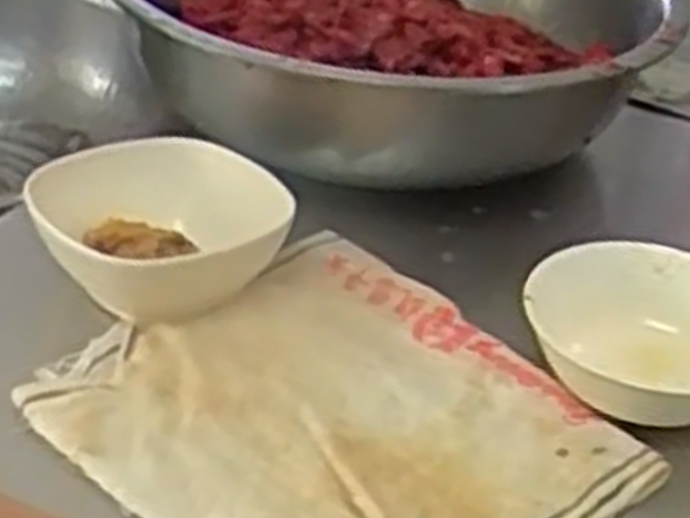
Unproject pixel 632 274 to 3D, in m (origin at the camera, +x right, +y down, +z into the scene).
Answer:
(0.168, 0.009, 0.740)

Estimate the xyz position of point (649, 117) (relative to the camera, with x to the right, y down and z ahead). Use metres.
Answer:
(0.243, -0.113, 1.013)

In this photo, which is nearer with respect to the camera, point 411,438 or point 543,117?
point 411,438

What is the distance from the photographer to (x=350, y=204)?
87.8cm

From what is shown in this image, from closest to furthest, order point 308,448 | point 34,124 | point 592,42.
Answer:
1. point 308,448
2. point 592,42
3. point 34,124

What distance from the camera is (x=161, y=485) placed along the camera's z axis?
23.82 inches

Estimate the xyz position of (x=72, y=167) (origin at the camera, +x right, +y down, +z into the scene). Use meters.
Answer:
(-0.156, -0.052, 0.755)

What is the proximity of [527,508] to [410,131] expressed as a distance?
276 millimetres

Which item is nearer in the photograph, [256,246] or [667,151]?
[256,246]

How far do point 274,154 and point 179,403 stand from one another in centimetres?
23.6

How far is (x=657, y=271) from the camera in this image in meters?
0.734

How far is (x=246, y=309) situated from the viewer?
73.3 cm

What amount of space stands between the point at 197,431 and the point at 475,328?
170mm

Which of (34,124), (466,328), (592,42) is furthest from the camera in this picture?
(34,124)

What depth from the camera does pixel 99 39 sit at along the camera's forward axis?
1179mm

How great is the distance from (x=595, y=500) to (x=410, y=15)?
41.2 cm

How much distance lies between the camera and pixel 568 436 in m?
0.648

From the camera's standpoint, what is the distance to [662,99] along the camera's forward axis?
3.407ft

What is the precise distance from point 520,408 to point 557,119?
0.697 ft

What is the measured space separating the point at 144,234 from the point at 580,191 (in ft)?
0.951

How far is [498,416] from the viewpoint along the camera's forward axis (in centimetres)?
66.8

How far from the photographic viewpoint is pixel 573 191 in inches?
33.45

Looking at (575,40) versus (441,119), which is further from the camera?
(575,40)
